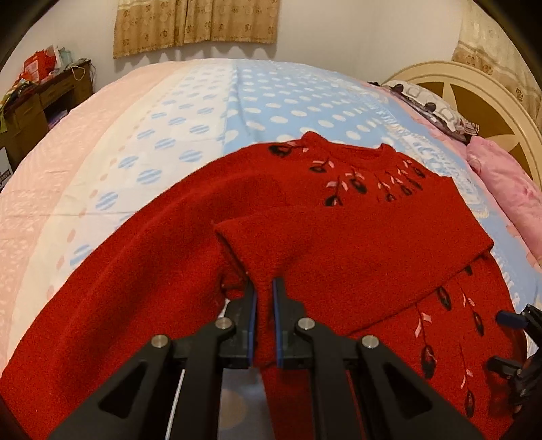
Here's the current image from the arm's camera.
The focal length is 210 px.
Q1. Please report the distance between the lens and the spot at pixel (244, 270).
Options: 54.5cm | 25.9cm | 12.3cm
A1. 12.3cm

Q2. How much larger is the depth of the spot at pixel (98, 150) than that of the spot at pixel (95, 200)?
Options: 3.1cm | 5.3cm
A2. 5.3cm

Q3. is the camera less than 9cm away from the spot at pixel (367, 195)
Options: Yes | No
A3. No

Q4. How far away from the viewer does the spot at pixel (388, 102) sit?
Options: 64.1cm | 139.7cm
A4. 64.1cm

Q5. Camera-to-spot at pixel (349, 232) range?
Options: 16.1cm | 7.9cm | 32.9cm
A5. 16.1cm

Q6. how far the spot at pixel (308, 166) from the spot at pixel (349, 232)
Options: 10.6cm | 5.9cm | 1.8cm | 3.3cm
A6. 10.6cm

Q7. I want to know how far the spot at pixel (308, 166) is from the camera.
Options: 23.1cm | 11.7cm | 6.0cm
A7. 23.1cm

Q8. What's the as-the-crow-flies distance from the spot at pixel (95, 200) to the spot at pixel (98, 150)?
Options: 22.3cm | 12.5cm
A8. 12.5cm

